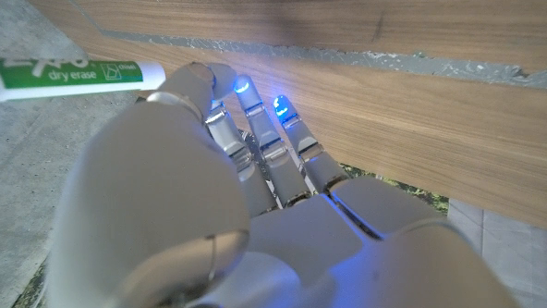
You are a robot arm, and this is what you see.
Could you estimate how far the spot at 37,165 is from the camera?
54.9cm
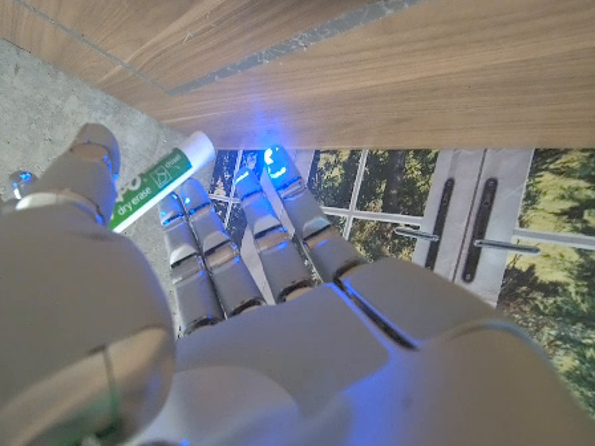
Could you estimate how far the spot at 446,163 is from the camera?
46.3cm
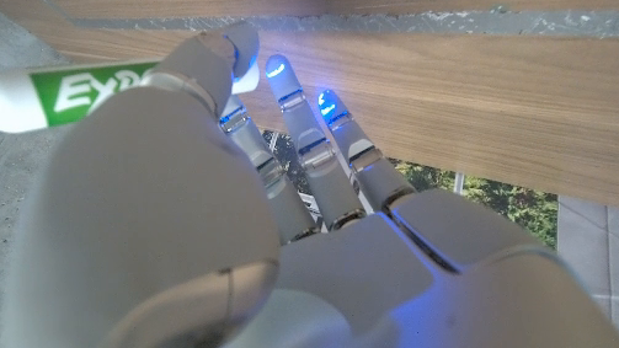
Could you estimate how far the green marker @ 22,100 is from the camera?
7.5cm
